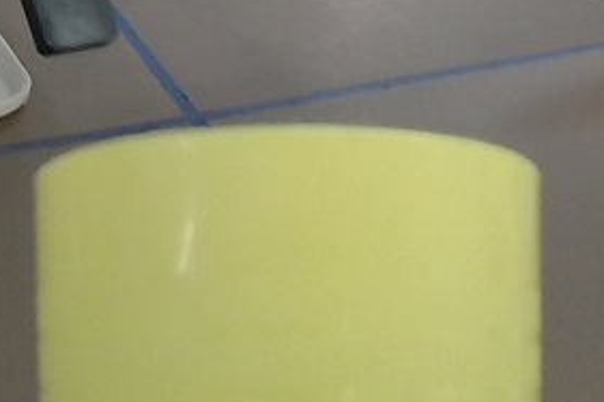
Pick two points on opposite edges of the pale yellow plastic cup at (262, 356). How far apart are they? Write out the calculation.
Actual span ≈ 5.4 cm
Endpoints: (41, 356), (538, 356)
Span in pixels = 538 - 41 = 497 px
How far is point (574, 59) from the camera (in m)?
0.72
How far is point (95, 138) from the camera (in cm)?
60.8
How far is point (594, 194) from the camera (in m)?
0.56
